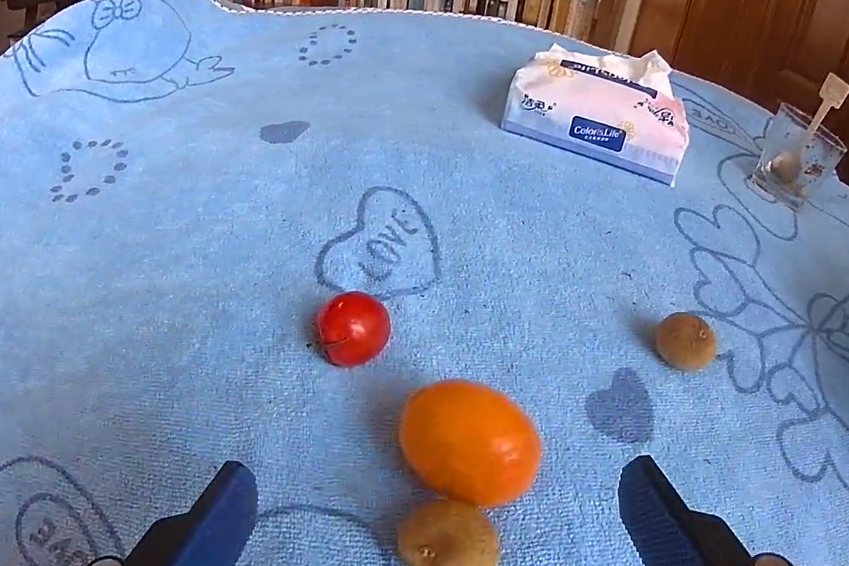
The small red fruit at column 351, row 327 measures 3cm across.
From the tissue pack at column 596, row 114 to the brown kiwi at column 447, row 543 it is 28cm.
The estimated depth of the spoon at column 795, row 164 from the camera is 33cm.
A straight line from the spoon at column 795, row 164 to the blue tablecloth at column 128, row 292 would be 47cm long.
